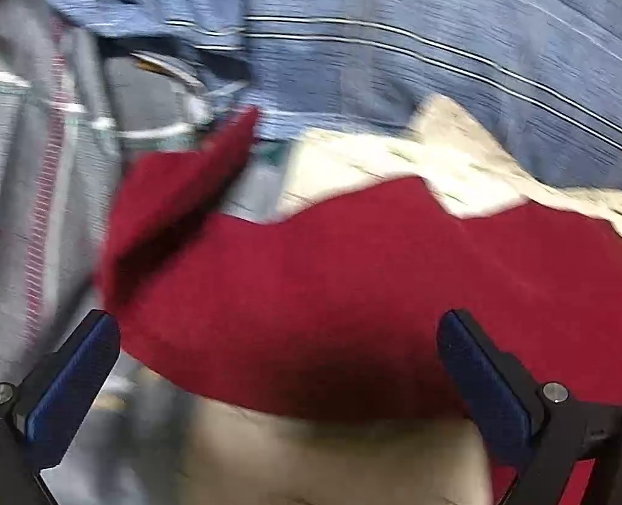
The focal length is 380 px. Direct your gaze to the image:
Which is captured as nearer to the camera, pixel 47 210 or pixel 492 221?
pixel 47 210

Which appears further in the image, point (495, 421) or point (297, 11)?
point (297, 11)

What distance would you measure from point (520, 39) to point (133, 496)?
1.286 ft

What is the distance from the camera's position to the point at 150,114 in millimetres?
245

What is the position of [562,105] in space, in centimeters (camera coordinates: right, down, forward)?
(22.9, -12.0, 26.3)

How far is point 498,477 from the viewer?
13.5 centimetres

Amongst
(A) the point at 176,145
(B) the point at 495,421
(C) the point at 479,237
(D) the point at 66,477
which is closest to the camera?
(B) the point at 495,421

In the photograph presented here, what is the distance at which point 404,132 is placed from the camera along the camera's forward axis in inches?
11.97

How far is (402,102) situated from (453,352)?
9.60 inches

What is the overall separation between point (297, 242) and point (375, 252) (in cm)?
4.2

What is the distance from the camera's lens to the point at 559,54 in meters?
0.24

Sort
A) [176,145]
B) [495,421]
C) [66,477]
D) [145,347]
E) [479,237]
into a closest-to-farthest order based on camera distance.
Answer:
[495,421], [66,477], [145,347], [479,237], [176,145]

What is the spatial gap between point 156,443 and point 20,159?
16.8cm

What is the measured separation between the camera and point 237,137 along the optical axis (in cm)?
22.0

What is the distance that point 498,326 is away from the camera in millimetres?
165

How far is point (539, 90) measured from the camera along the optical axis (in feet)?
0.86

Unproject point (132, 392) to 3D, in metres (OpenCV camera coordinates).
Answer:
(-0.077, 0.065, 0.146)

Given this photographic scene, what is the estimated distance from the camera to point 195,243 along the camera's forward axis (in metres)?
0.21

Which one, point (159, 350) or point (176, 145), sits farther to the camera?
point (176, 145)

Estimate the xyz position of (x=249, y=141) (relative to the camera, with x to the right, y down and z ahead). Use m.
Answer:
(-0.041, -0.073, 0.240)

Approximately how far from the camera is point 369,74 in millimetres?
281

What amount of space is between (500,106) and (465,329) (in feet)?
0.84

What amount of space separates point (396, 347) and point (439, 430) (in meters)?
0.05
